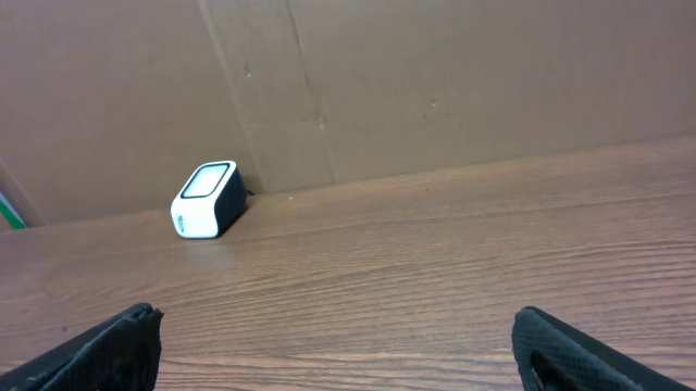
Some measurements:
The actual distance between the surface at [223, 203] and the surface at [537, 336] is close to 21.4 in.
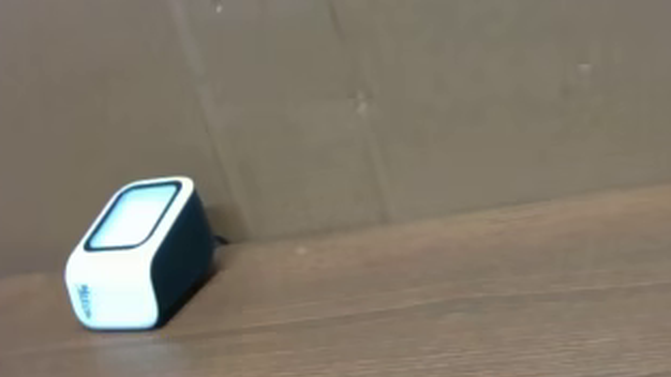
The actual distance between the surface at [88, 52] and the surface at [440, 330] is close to 16.8 in.
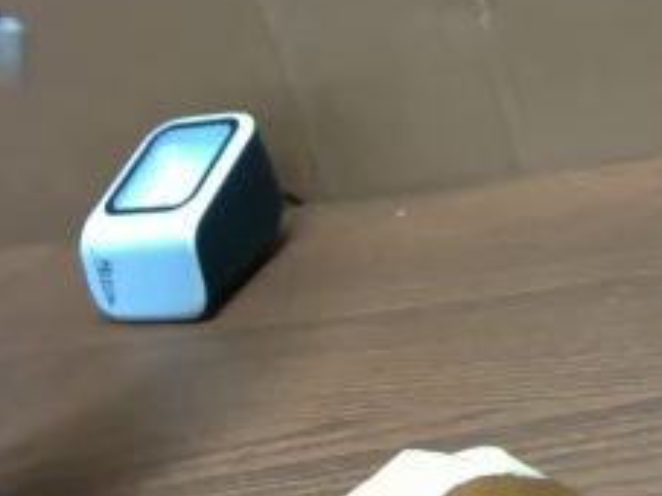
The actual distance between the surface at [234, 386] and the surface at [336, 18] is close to 10.3 in.
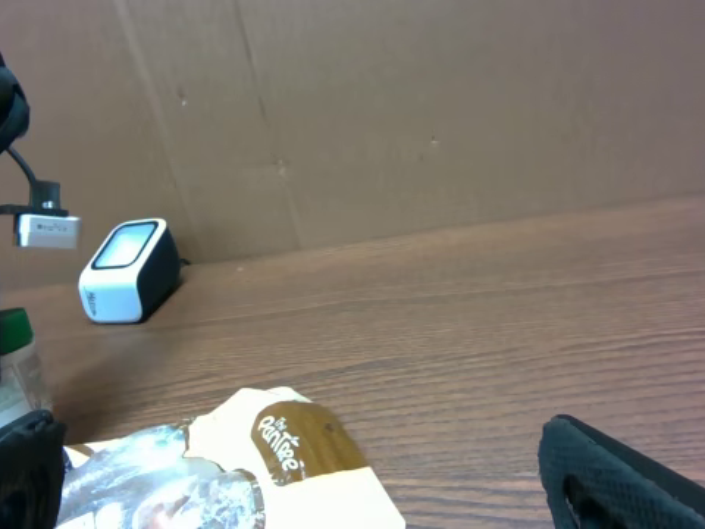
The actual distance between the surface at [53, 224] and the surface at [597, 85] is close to 21.3 in.
